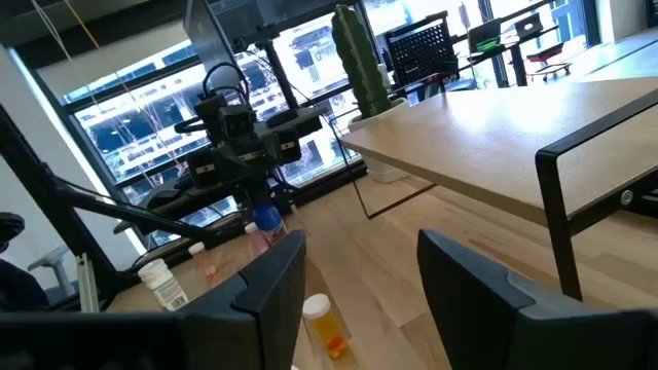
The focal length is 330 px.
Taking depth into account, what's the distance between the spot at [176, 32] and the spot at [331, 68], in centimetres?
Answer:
Approximately 131.6cm
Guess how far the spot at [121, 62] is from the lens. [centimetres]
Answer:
Approximately 268.8cm
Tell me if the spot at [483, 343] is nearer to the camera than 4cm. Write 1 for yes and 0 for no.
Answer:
0
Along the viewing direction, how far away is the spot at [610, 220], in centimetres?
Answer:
Approximately 35.2cm
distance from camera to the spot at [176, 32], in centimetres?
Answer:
Approximately 273.9cm
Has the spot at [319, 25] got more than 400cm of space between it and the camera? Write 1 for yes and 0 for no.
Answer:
0
